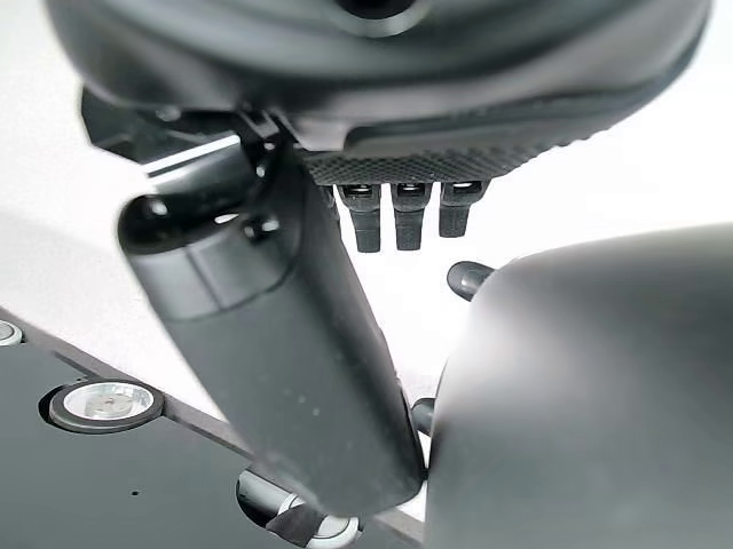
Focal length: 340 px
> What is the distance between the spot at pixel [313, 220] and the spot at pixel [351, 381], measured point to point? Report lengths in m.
0.036
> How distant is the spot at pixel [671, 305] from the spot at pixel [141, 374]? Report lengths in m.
0.891
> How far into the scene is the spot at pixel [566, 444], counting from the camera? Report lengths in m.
0.108
